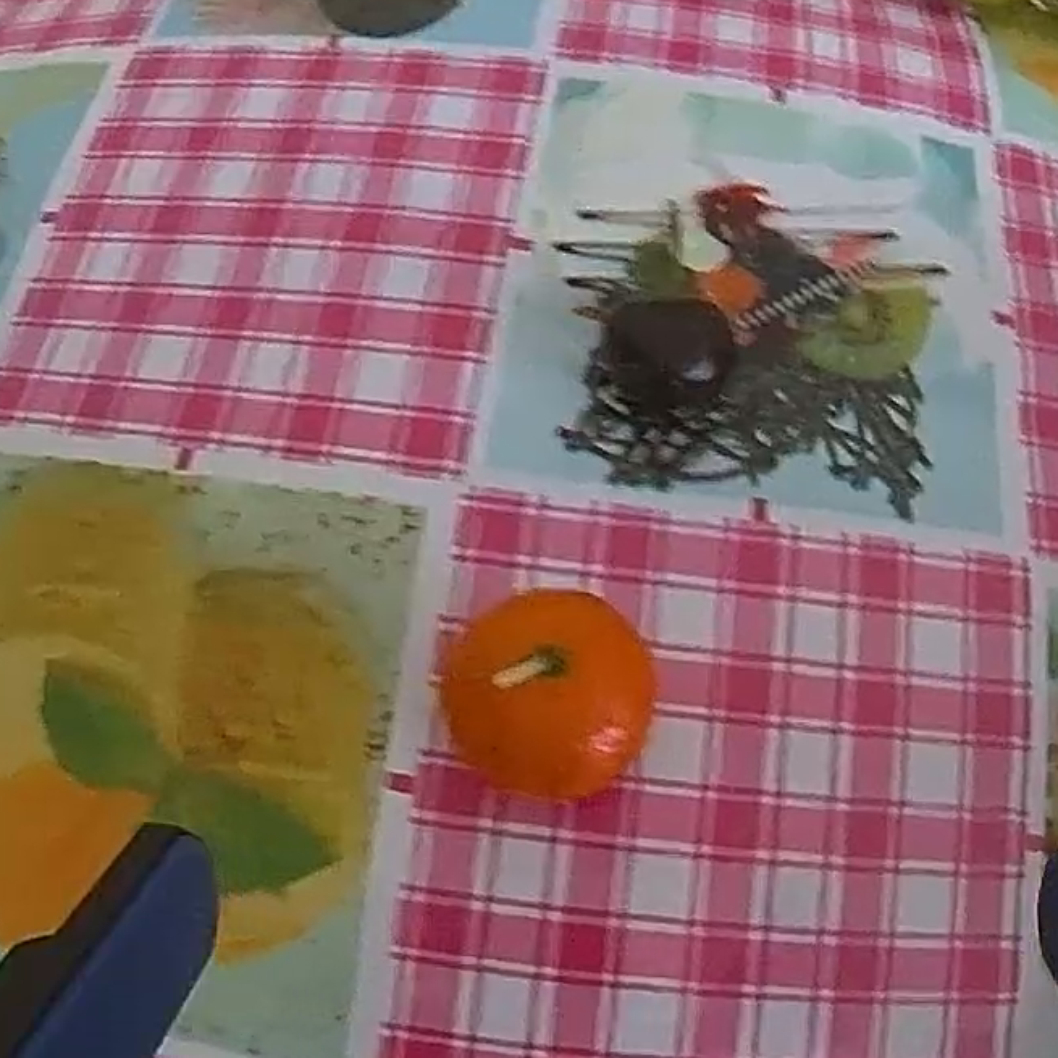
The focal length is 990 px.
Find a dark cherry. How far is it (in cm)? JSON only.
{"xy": [669, 356], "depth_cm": 19.5}
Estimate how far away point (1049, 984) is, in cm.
17.1
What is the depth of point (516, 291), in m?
0.22
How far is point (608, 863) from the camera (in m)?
0.18
